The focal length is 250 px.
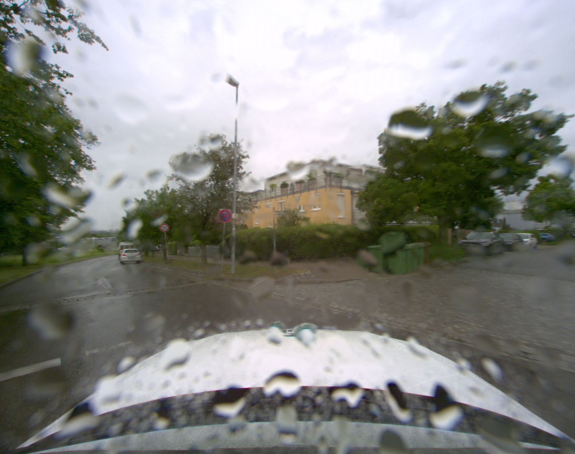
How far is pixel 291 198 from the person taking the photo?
25882mm

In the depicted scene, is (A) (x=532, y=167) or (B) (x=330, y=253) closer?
(A) (x=532, y=167)

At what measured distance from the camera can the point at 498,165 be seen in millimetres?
11565

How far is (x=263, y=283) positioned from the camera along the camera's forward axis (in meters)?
8.37

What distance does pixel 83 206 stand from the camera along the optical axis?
23.8m

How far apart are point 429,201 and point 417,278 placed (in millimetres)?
4270

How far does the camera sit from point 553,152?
9.98 m

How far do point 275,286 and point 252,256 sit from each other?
11.4 metres

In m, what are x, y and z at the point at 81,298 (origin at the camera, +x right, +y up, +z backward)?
(-5.70, -1.96, -6.90)

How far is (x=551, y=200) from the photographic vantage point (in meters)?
30.4

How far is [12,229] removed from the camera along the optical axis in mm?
9684

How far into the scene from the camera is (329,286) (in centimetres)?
726

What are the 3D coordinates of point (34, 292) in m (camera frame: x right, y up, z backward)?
(-8.45, -2.16, -8.34)

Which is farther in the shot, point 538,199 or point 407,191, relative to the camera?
point 538,199

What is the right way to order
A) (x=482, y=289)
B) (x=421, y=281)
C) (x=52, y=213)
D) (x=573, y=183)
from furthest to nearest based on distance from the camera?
(x=573, y=183), (x=52, y=213), (x=421, y=281), (x=482, y=289)

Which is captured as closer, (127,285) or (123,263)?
(127,285)

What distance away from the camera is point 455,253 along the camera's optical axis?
42.3 ft

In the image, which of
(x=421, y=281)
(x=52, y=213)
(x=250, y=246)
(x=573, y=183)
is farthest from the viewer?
(x=573, y=183)

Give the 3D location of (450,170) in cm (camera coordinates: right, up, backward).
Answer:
(656, 222, -1006)

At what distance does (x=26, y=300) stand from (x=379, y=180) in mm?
14374

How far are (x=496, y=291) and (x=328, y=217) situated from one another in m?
15.2

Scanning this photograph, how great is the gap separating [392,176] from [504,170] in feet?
15.6

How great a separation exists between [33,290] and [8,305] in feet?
10.3
